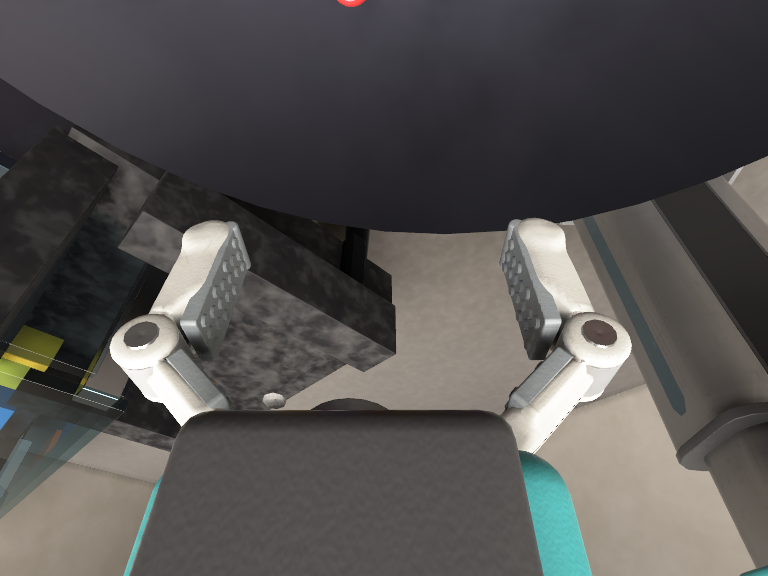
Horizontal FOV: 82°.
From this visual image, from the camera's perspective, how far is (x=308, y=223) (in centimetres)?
100.3

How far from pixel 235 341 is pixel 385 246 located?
679mm

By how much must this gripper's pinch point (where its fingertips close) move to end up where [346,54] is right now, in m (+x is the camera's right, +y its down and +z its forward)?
(-0.031, -0.197, 0.275)

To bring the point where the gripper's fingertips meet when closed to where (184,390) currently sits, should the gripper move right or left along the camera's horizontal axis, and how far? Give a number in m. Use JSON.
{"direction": "left", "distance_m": 0.034}

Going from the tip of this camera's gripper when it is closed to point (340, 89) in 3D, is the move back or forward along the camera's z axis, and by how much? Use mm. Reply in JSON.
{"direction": "forward", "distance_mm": 298}

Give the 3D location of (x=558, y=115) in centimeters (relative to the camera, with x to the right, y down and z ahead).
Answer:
(17.4, -17.2, 43.6)

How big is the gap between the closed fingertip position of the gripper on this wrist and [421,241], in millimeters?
1466

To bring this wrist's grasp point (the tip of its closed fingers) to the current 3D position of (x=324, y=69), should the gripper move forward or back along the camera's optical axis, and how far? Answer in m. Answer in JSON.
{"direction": "forward", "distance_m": 0.285}

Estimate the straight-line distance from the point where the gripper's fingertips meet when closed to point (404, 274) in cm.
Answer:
158.0

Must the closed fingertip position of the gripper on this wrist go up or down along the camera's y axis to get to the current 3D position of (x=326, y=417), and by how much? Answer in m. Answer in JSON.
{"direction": "down", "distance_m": 0.025}

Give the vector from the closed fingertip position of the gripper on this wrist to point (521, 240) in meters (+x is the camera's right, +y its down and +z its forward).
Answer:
(0.036, 0.001, -0.012)

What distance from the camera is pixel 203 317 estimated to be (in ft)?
0.309

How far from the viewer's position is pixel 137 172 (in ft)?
2.436

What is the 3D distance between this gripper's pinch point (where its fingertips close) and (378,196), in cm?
40.0

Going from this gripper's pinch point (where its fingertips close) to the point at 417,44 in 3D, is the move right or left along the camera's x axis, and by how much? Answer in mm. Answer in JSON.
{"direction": "right", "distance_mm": 32}

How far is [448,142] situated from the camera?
458mm

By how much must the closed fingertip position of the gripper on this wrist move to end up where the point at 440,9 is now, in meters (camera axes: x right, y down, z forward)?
(0.050, -0.221, 0.249)

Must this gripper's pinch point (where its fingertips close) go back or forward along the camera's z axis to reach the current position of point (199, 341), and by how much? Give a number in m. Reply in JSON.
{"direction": "back", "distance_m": 0.023}

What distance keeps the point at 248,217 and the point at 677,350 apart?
0.745m

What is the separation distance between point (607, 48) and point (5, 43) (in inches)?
21.09
